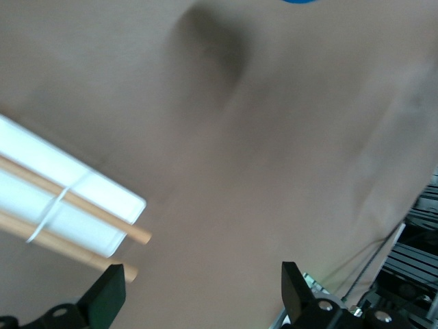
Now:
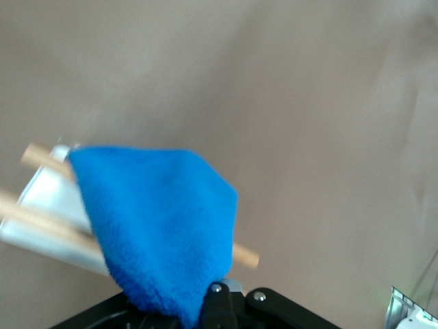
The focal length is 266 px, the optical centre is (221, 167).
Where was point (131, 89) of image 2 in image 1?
[72, 65]
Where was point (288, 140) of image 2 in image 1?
[230, 131]
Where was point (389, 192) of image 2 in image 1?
[327, 192]
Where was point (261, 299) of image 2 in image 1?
on the gripper
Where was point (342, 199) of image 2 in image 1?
[275, 192]
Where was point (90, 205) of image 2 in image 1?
moved
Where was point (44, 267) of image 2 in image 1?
out of view
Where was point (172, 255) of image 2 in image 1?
moved
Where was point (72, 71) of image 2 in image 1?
[12, 40]
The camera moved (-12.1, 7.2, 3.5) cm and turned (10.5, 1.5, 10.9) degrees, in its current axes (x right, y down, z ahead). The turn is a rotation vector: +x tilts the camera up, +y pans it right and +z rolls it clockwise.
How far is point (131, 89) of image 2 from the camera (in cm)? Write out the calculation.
Same point in image 1: (72, 65)
Lens distortion: small
With the camera's turn undone = (72, 65) rotated by (-10.5, -1.5, -10.9) degrees = (57, 146)
Parallax in x = 57 - 131 = -74 px
Pixels from centre = 57 - 221 = -164 px
Depth = (focal length × move right - pixels from centre × move ahead) / parallax = (266 × (-12.1) - (-164) × 3.5) / (-74) = (-3218.6 - (-574)) / (-74) = -2644.6 / (-74) = 35.7 cm
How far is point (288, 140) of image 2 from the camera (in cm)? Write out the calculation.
Same point in image 1: (230, 131)
Lens distortion: small
With the camera's turn undone = (230, 131) rotated by (-10.5, -1.5, -10.9) degrees = (221, 179)
Parallax in x = 221 - 288 = -67 px
Pixels from centre = 221 - 221 = 0 px
Depth = (focal length × move right - pixels from centre × move ahead) / parallax = (266 × (-12.1) - 0 × 3.5) / (-67) = (-3218.6 - 0) / (-67) = -3218.6 / (-67) = 48.0 cm
